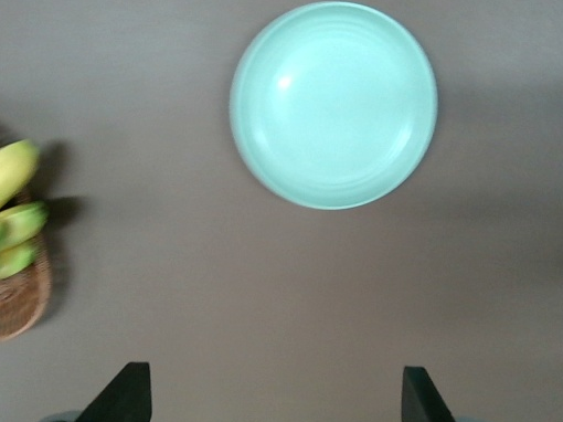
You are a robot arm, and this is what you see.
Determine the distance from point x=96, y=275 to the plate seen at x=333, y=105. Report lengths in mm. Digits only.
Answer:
344
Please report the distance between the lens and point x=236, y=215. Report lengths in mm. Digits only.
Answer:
489
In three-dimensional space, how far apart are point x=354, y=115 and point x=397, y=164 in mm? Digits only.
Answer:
68
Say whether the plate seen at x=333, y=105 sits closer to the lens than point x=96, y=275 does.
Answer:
yes
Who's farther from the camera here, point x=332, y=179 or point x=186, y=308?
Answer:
point x=186, y=308
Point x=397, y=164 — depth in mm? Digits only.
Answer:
445
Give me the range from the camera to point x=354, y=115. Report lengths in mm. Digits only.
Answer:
441
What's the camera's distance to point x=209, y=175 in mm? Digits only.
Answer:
476
